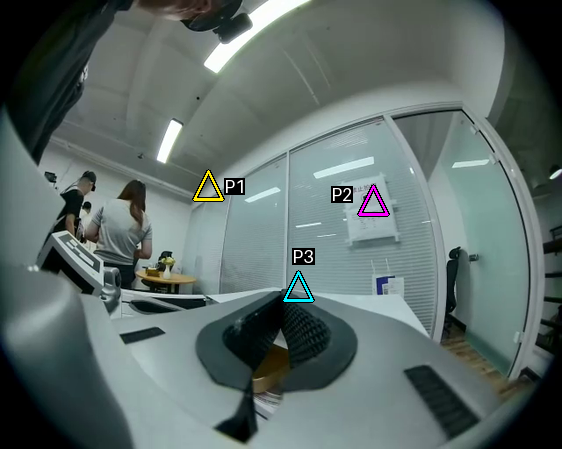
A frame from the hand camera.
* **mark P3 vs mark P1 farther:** Mark P1.
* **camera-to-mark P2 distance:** 0.80 m.
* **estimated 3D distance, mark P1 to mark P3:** 2.95 m.
